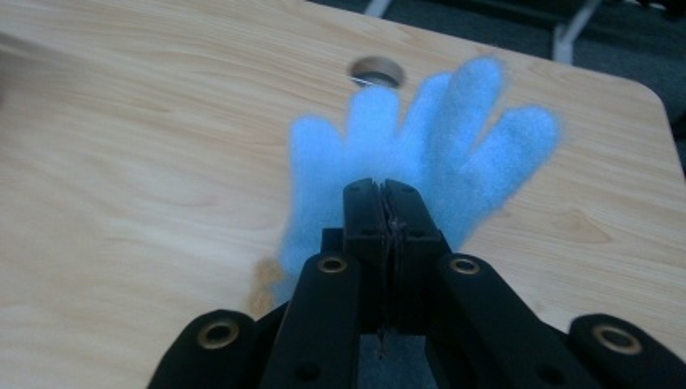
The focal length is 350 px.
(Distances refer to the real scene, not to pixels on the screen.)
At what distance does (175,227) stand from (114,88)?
14.5 cm

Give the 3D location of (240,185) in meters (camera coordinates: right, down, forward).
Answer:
(-0.068, -0.006, 0.236)

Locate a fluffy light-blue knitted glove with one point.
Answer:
(421, 153)

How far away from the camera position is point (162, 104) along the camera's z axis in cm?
27.2

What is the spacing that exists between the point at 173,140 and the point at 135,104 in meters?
0.052

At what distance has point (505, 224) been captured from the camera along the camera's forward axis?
23.3cm

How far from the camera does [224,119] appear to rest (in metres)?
0.267

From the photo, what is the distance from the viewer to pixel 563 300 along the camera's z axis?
0.207m

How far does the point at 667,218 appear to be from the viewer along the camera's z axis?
0.802 ft

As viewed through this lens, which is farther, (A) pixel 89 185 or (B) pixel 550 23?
(B) pixel 550 23

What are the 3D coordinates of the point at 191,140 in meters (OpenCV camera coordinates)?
(-0.109, -0.039, 0.254)

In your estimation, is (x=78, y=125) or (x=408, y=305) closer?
(x=408, y=305)

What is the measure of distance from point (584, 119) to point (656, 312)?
16.1cm

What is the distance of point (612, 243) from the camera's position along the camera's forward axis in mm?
230

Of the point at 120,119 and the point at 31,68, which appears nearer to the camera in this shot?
the point at 120,119

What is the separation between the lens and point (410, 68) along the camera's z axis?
315 mm

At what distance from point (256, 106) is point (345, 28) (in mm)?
134

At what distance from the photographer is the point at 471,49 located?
33.6cm
